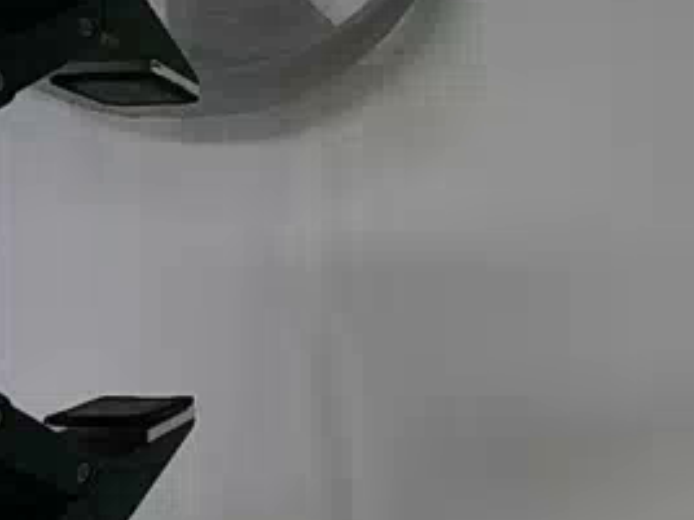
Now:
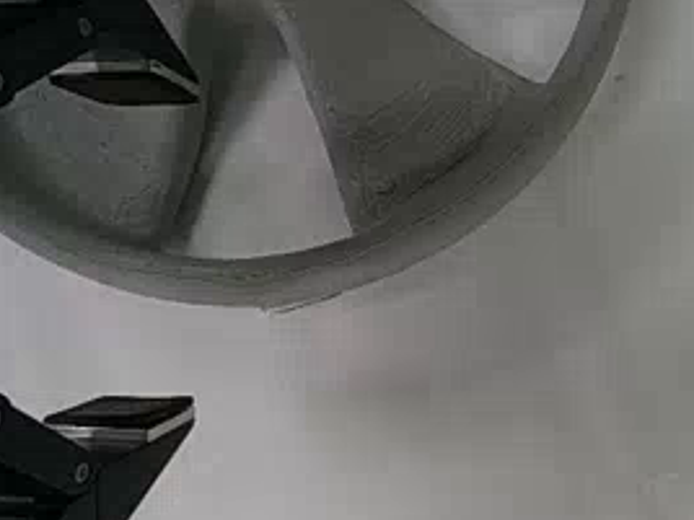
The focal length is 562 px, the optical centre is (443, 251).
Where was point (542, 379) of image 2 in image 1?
[278, 234]
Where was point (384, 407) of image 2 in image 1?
[149, 220]
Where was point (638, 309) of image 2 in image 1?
[361, 207]
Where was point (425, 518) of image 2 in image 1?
[155, 310]
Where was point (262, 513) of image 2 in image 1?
[12, 274]
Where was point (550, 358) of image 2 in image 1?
[289, 221]
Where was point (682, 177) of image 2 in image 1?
[420, 132]
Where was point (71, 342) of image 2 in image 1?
out of view
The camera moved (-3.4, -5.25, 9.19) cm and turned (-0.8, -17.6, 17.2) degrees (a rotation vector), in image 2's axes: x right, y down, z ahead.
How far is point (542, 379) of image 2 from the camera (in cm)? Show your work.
In image 1: (278, 234)
Lens distortion: small
With the camera's turn undone = (278, 234) rotated by (0.8, 17.6, -17.2) degrees = (454, 249)
Disparity in y = 249 - 379 = -130 px
Pixels from centre = 249 - 251 = -2 px
Depth = (focal length * move down - pixels from centre * move ahead) / disparity = (562 * (-5.25) - (-2) * 9.19) / (-130) = (-2950.5 - (-18.38)) / (-130) = -2932.12 / (-130) = 22.6 cm
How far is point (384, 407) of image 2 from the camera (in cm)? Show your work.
In image 1: (149, 220)
Lens distortion: small
With the camera's turn undone = (149, 220) rotated by (0.8, 17.6, -17.2) degrees = (344, 271)
Disparity in y = 271 - 407 = -136 px
Pixels from centre = 271 - 251 = 20 px
Depth = (focal length * move down - pixels from centre * move ahead) / disparity = (562 * (-5.25) - 20 * 9.19) / (-136) = (-2950.5 - 183.8) / (-136) = -3134.3 / (-136) = 23.0 cm
